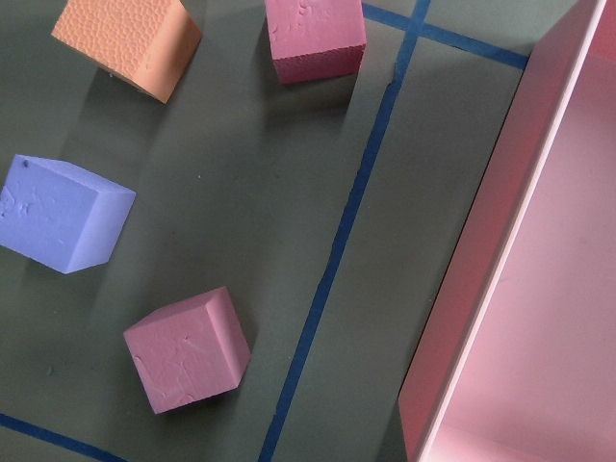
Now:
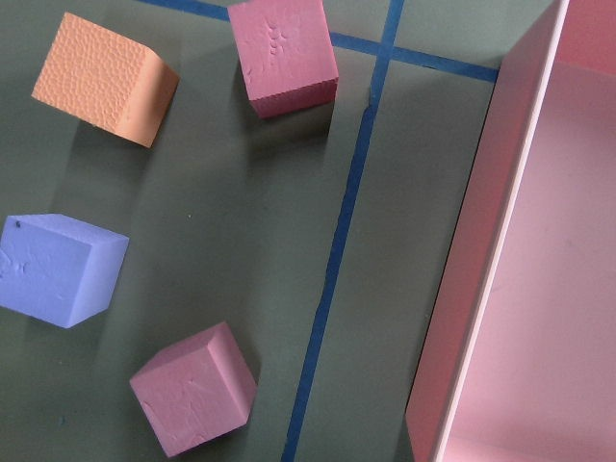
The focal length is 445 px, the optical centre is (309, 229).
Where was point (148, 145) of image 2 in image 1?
[164, 101]
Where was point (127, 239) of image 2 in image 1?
[134, 193]
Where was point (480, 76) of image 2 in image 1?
[509, 62]
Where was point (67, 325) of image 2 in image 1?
[66, 271]
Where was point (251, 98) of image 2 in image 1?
[275, 57]
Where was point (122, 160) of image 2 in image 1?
[137, 113]
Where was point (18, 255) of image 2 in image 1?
[23, 195]
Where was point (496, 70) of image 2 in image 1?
[526, 57]
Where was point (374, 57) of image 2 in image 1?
[403, 32]
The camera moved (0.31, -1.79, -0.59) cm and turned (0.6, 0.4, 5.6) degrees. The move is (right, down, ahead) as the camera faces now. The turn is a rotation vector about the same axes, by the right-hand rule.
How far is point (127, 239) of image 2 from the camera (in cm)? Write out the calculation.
Match in image 1: (134, 193)
Lens distortion: small
Corrected for the turn = (134, 193) rotated by (-0.6, -0.4, -5.6) degrees = (128, 215)
Shift in y = 215 - 239 = -24 px
Pixels from centre = 215 - 229 = -14 px
Depth = (focal length × move down - pixels from centre × move ahead) / shift = (445 × (-1.79) - (-14) × (-0.59)) / (-24) = (-796.55 - 8.26) / (-24) = -804.81 / (-24) = 33.5 cm
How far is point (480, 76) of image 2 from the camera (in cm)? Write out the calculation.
Match in image 1: (509, 62)
Lens distortion: small
Corrected for the turn = (509, 62) rotated by (-0.6, -0.4, -5.6) degrees = (488, 49)
Shift in y = 49 - 76 = -27 px
Pixels from centre = 49 - 229 = -180 px
Depth = (focal length × move down - pixels from centre × move ahead) / shift = (445 × (-1.79) - (-180) × (-0.59)) / (-27) = (-796.55 - 106.2) / (-27) = -902.75 / (-27) = 33.4 cm
